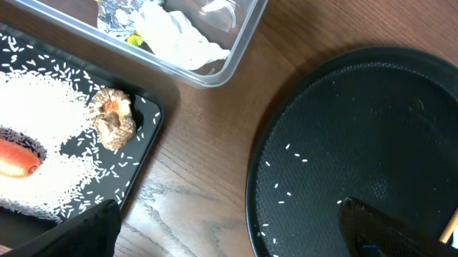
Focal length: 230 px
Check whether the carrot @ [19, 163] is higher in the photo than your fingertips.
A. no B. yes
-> B
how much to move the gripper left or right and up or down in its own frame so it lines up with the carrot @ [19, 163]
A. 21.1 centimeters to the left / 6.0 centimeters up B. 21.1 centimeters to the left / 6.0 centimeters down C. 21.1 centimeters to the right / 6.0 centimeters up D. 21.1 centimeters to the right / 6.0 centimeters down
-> B
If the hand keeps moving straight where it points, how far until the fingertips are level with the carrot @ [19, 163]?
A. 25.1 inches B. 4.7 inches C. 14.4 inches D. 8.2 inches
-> B
